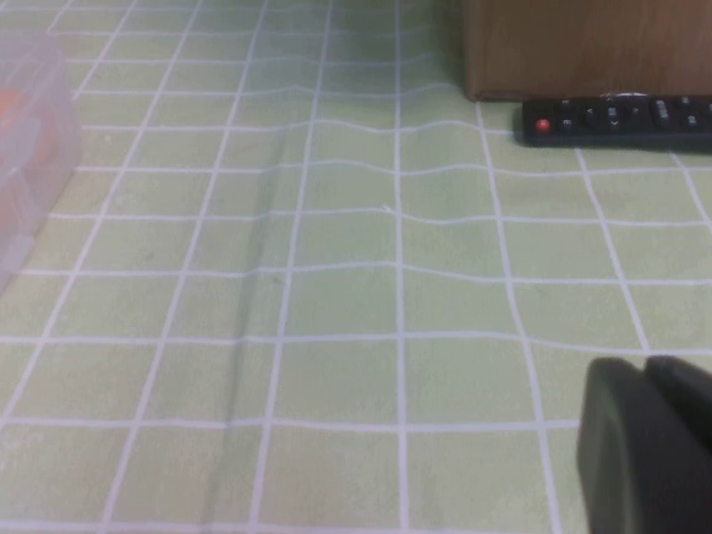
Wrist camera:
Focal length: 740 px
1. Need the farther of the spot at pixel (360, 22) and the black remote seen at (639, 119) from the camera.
It would be the spot at pixel (360, 22).
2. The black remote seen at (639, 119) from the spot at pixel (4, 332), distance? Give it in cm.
They're about 32.7 centimeters apart.
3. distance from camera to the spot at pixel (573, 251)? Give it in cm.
It's about 33.5 centimeters away.
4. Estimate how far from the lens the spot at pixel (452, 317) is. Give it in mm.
Around 308 millimeters.
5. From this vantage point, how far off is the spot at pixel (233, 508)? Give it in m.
Depth: 0.247 meters.
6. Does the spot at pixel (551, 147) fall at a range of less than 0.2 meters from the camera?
No.
